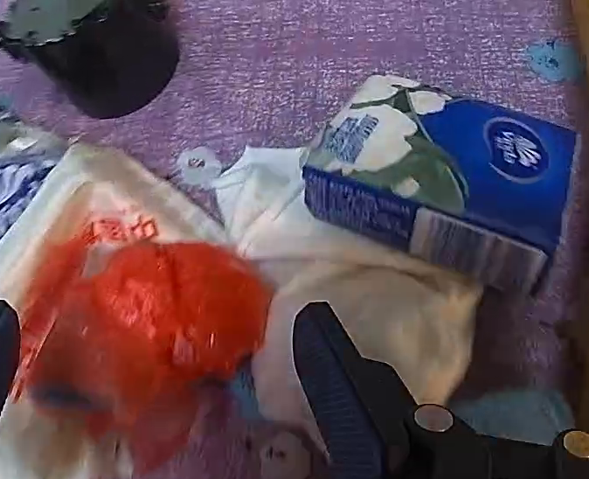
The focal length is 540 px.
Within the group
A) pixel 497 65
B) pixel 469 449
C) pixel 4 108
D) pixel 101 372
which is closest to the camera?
pixel 469 449

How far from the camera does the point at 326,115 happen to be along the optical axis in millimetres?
193

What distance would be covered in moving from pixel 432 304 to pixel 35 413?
0.106 metres

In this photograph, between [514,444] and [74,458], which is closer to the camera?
[514,444]

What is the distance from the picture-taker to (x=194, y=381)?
0.130 m

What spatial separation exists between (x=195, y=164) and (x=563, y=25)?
0.528 ft

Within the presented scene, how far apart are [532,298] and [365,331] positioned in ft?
0.190

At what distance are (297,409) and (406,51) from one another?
13.8 cm

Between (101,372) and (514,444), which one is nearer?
(514,444)

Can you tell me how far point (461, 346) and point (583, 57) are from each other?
0.130 m

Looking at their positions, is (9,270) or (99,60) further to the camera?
(99,60)

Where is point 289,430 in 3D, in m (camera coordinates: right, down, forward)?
(0.001, 0.055, 0.151)

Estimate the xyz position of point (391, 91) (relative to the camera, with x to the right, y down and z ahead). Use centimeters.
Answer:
(3.1, -4.4, 16.1)

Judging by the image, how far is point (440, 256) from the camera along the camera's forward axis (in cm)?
13.8

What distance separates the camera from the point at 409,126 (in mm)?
148

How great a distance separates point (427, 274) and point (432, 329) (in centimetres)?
1.8

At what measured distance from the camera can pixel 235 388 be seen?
159 millimetres

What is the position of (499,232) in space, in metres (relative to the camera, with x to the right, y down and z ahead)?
(0.050, 0.000, 0.125)

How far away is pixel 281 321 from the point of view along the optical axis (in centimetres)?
14.9

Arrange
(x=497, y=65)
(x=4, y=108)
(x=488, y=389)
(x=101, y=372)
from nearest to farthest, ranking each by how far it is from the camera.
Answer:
(x=101, y=372) → (x=488, y=389) → (x=497, y=65) → (x=4, y=108)

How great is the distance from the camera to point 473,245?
5.12 inches

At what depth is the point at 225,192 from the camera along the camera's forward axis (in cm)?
18.2

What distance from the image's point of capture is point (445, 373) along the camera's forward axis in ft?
0.396
